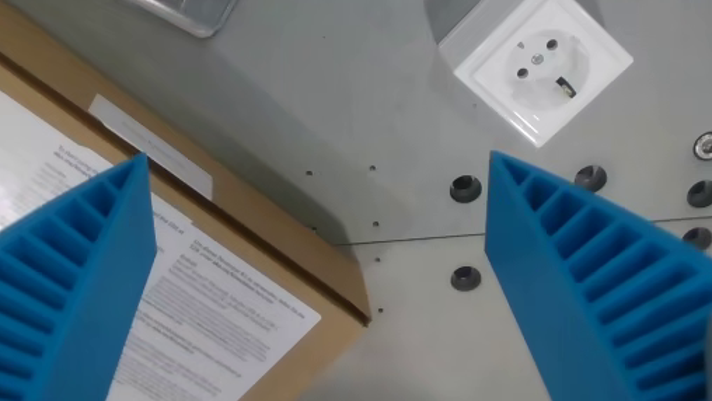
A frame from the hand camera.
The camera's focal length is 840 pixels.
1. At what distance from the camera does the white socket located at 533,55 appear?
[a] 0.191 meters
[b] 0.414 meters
[b] 0.414 meters
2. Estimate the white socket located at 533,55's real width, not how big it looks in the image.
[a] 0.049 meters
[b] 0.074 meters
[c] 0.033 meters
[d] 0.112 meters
[b] 0.074 meters
